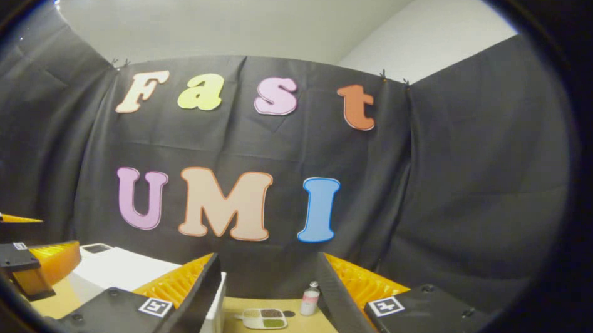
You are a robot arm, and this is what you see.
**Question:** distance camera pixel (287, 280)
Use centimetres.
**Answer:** approximately 76.5 cm

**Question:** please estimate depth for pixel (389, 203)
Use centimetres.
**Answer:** approximately 92.1 cm

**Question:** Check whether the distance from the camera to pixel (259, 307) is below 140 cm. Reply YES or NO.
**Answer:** YES

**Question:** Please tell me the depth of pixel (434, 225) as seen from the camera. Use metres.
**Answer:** approximately 0.674 m

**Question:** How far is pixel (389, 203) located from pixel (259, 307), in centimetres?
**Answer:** approximately 81.4 cm

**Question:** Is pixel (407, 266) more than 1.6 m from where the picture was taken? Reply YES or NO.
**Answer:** NO

